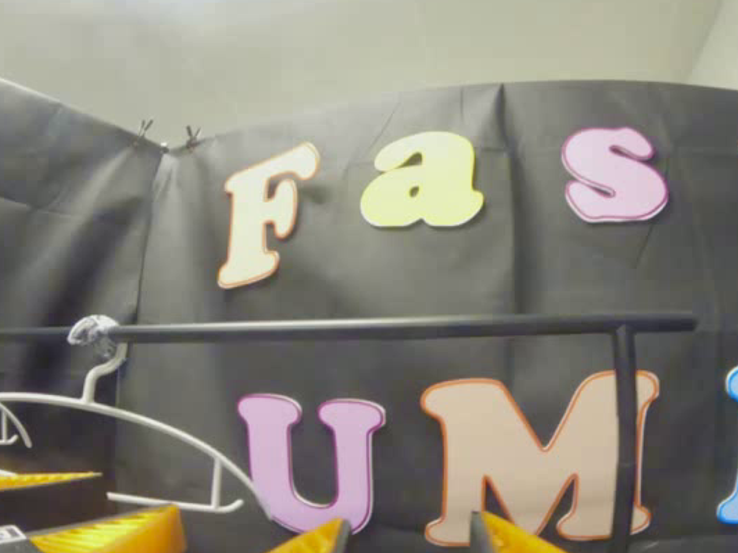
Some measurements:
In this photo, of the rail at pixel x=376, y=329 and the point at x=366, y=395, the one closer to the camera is the rail at pixel x=376, y=329.
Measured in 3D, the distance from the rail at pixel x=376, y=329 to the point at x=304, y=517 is 56 cm.
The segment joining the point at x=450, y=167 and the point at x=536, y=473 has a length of 66 cm.
